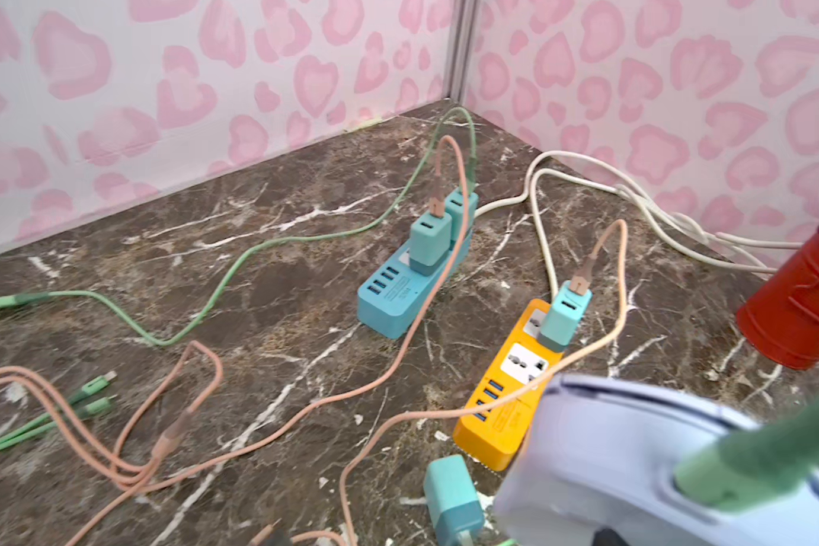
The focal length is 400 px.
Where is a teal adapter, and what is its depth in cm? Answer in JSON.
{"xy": [448, 486], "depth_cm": 26.0}
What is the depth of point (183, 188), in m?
0.489
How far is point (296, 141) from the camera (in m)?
0.583
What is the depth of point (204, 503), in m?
0.270
